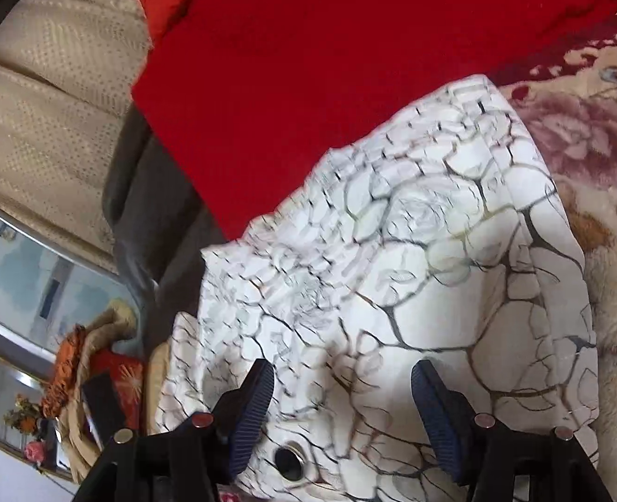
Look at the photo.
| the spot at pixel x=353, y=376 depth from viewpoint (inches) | 5 |
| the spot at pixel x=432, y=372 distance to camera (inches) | 3 |
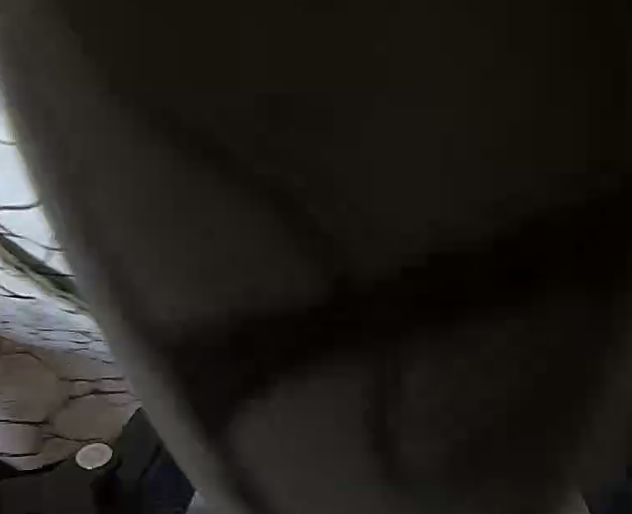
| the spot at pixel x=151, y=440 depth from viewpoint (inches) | 3 |
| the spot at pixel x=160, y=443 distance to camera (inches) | 3 |
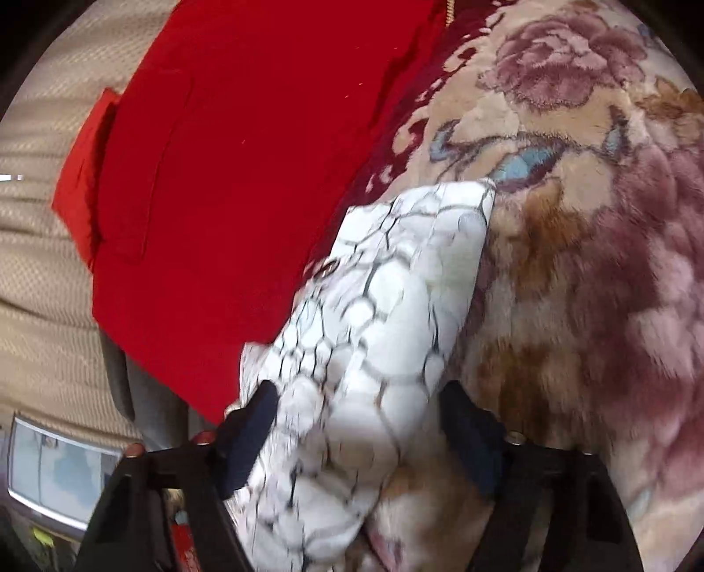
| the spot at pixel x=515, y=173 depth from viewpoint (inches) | 4 |
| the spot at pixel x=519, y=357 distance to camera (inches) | 3 |
